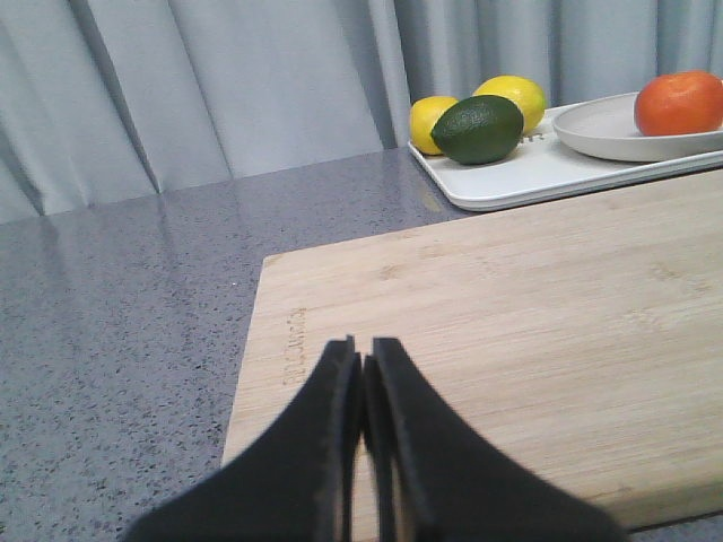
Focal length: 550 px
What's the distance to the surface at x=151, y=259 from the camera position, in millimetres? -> Approximately 464 millimetres.
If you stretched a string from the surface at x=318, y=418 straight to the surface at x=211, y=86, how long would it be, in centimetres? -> Approximately 60.3 centimetres.
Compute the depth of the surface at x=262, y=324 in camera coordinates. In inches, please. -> Approximately 11.5 inches.
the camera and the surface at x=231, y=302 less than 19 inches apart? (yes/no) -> Yes.
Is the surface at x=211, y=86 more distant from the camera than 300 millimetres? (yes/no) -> Yes.
